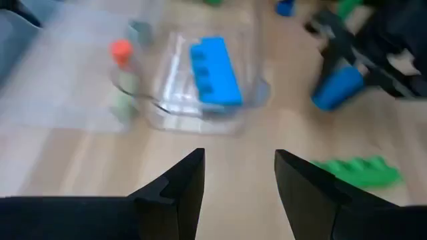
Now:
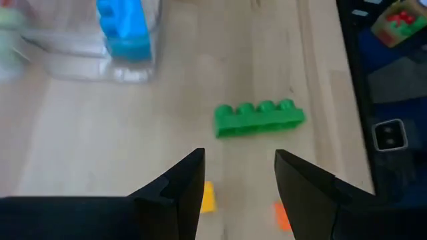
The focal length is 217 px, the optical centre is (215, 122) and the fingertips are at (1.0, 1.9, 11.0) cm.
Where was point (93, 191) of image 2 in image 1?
out of view
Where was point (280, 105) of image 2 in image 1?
[370, 162]
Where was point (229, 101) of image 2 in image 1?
[313, 157]
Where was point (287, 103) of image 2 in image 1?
[378, 160]
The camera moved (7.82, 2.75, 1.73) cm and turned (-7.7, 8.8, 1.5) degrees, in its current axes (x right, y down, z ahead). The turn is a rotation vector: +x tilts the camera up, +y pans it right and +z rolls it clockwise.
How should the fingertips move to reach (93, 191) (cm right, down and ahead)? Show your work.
Same point in image 1: out of view, so can't triangulate
Depth by eye ~ 25.2 cm
Right of the camera ~ -14.4 cm
Down from the camera ~ 8.1 cm
Offset = (right, down, depth) - fingertips = (-14.4, 8.1, 25.2) - (1.0, 1.9, 11.0) = (-15.4, 6.2, 14.2) cm
If I closed now, would that point be between the fingertips? no
